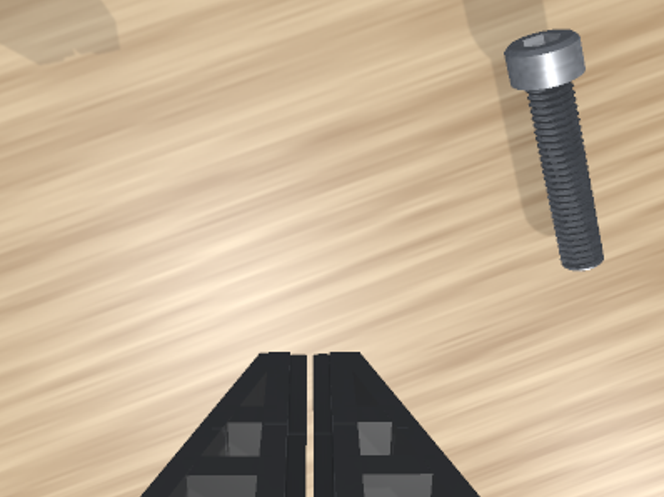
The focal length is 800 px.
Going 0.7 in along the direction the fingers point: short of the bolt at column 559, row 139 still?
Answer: Yes
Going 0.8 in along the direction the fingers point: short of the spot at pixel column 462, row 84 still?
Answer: Yes
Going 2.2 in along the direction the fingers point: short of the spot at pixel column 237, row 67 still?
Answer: No
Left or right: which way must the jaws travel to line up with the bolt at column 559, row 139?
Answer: right
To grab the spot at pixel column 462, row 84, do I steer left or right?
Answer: right
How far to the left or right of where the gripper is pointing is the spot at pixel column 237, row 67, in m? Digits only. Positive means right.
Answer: -0.012
